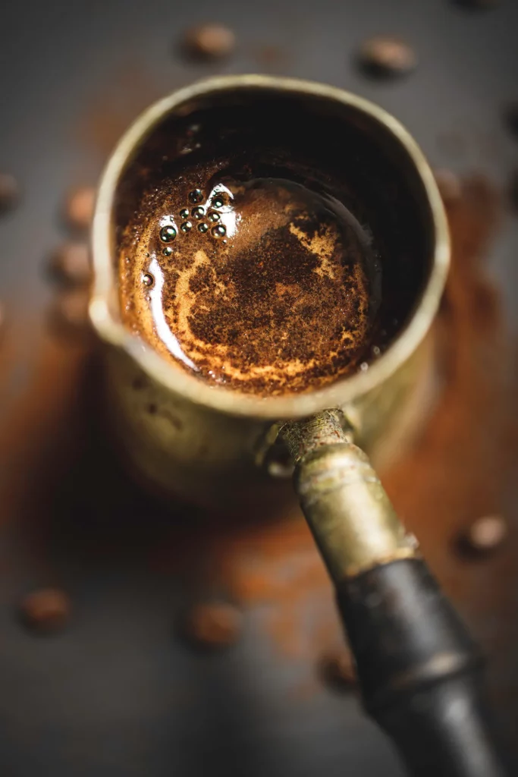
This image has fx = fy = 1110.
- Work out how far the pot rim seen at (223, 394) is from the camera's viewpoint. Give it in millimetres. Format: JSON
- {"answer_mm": 147}
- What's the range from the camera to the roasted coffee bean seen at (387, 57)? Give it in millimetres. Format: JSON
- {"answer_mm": 220}
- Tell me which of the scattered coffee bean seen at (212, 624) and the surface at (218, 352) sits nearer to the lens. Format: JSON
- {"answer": "surface at (218, 352)"}
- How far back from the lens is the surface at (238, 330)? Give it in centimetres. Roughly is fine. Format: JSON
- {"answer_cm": 18}
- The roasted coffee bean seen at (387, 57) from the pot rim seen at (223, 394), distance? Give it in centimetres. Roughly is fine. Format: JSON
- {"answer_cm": 10}
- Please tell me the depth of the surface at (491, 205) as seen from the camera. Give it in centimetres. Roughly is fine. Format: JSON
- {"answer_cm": 22}
